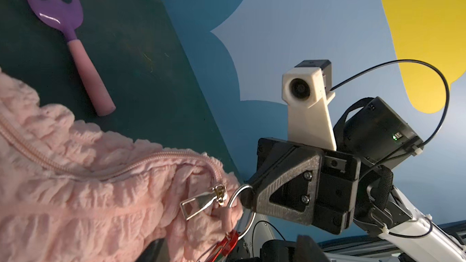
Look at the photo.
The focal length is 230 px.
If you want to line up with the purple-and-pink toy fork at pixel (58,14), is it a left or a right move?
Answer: To center on the purple-and-pink toy fork at pixel (58,14), the arm must translate left.
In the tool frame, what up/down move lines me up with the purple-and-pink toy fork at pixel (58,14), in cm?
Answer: For the arm to point straight at the purple-and-pink toy fork at pixel (58,14), its up/down shift in the gripper frame is 6 centimeters up.
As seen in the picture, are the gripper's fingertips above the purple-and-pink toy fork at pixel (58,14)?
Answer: No.
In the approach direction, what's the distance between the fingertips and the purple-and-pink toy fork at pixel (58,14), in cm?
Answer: In the pointing direction, the distance still to close between the jaws and the purple-and-pink toy fork at pixel (58,14) is 26 centimeters.
